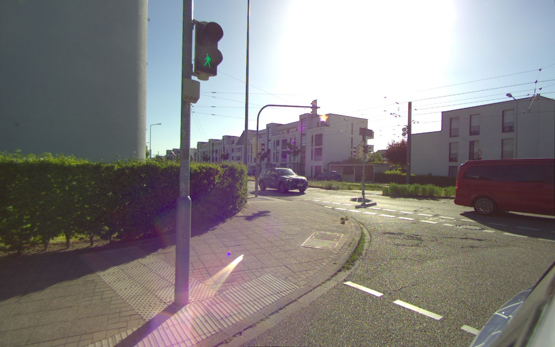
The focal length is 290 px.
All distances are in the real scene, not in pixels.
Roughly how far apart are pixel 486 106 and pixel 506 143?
4.50m

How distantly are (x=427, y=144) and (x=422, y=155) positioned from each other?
1.55 metres

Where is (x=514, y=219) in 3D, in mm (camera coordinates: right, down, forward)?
(7451, 1451, 8874)

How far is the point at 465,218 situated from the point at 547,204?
236cm

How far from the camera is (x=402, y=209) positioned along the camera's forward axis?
413 inches

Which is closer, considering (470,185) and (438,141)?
(470,185)

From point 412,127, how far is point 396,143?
1324cm

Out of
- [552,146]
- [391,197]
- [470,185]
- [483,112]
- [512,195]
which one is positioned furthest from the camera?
[483,112]

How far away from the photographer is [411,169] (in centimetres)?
3961

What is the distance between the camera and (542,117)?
1091 inches

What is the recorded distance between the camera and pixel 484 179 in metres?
10.0

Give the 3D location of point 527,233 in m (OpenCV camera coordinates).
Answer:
(6.12, 1.47, 6.93)

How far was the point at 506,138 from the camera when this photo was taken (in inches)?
1195

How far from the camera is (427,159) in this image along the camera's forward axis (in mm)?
37863

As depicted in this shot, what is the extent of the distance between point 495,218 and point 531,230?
1.39 m

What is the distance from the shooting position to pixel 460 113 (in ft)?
113

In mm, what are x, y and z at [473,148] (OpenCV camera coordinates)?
(22979, -2382, 33066)

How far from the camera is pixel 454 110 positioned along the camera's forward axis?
114ft

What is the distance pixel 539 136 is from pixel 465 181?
2586 cm

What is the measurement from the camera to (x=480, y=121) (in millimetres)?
32500

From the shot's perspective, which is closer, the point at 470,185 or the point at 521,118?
the point at 470,185

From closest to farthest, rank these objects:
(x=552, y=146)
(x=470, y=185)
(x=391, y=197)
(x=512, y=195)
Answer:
(x=512, y=195), (x=470, y=185), (x=391, y=197), (x=552, y=146)
